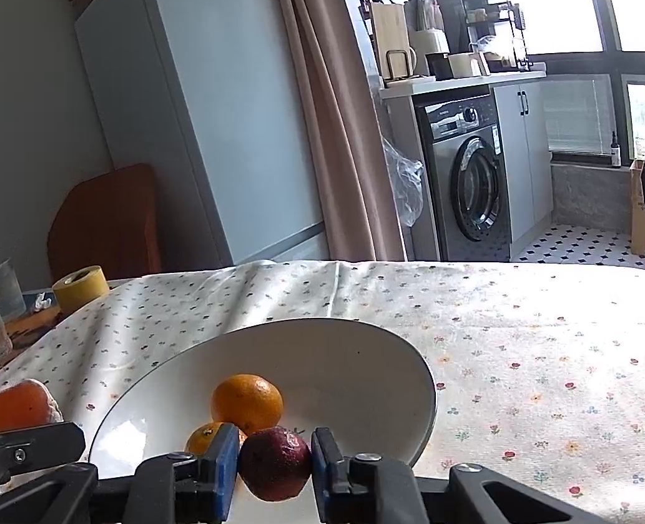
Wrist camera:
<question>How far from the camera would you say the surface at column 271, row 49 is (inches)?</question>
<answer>Around 44.7 in.</answer>
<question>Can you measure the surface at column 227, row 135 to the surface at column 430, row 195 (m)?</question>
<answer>Around 0.830 m.</answer>
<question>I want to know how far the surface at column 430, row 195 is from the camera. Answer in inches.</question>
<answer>Around 64.4 in.</answer>
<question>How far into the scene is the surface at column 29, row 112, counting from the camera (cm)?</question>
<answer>Around 116.0 cm.</answer>
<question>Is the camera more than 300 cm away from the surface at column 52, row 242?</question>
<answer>No.</answer>
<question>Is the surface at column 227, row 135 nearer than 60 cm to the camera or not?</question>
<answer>No.</answer>
